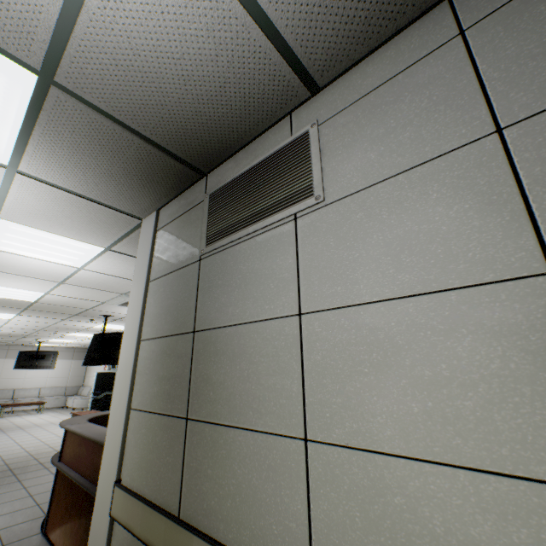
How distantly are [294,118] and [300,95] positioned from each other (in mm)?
115

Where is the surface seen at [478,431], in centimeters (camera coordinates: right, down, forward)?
(55, 43, 74)

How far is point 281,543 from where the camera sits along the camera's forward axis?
1016 mm

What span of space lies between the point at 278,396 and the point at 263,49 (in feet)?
5.20

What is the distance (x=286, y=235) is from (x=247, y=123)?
31.5 inches

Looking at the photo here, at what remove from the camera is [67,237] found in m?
3.07

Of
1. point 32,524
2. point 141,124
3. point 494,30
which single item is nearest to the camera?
point 494,30

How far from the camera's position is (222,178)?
196 cm

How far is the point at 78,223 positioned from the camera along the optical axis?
9.06ft

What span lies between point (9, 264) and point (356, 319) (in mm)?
4788

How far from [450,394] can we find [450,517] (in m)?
0.31

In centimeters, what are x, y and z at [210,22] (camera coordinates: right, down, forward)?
(-27, -108, 118)

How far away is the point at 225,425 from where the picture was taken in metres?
1.35

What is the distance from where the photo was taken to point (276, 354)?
125cm

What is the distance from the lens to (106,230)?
114 inches

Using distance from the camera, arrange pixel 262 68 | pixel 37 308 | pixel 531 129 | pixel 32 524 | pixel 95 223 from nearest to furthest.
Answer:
pixel 531 129, pixel 262 68, pixel 95 223, pixel 32 524, pixel 37 308

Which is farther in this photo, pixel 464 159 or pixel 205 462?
pixel 205 462

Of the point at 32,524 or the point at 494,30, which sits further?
the point at 32,524

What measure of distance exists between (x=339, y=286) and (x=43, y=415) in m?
17.2

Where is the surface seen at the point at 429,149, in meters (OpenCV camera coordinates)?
(0.58, -0.46, 1.01)

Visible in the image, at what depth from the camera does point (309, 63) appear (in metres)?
1.34

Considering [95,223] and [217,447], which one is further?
[95,223]

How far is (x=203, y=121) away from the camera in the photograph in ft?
5.40
